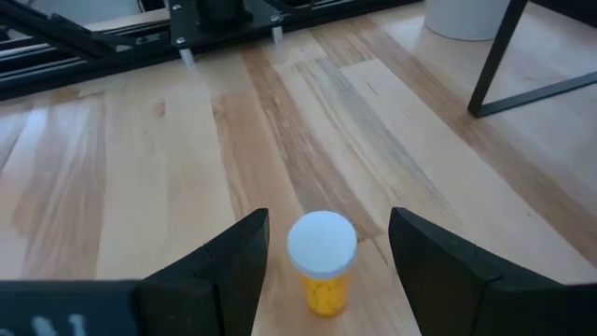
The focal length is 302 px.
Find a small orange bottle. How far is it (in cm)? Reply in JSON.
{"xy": [321, 263], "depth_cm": 10.8}
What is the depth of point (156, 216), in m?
0.20
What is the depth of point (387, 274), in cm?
16.4
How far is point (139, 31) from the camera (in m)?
0.36
